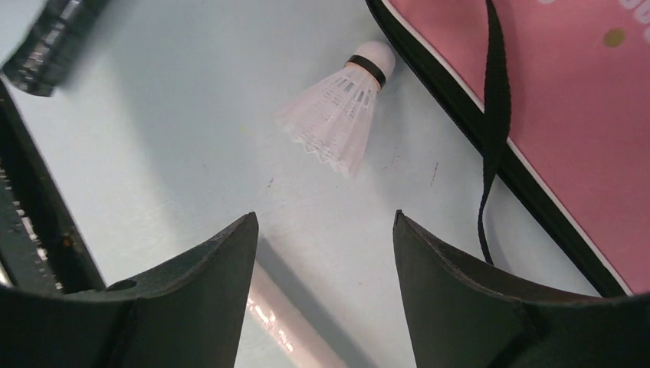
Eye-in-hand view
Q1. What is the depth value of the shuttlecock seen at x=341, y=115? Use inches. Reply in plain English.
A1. The depth of the shuttlecock seen at x=341, y=115 is 7.2 in.

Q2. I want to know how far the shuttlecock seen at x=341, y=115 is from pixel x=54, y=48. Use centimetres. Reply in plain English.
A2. The estimated distance from pixel x=54, y=48 to the shuttlecock seen at x=341, y=115 is 20.9 cm.

